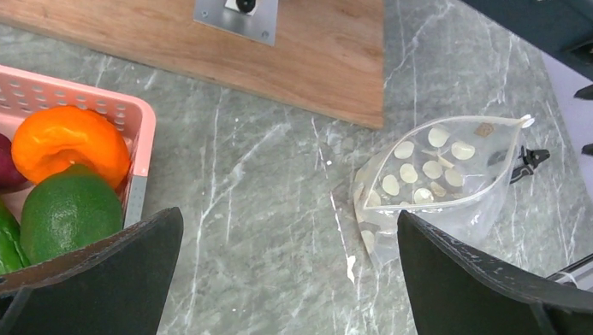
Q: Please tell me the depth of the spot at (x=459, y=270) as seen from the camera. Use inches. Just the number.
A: 3.5
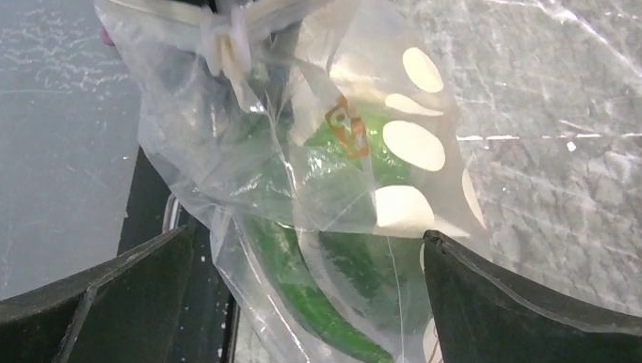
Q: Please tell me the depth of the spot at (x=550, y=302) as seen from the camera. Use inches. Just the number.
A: 3.2
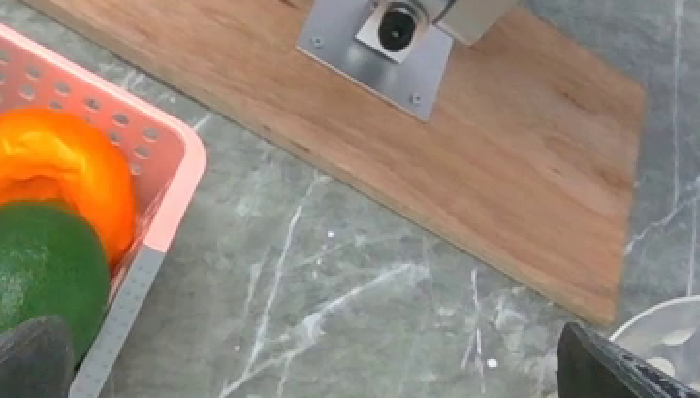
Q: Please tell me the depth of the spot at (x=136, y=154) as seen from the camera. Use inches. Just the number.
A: 16.1
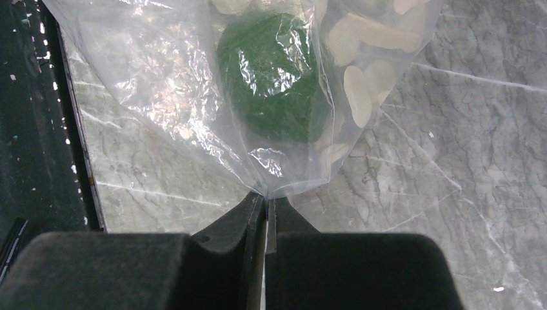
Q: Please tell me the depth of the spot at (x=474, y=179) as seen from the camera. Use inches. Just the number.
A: 8.3
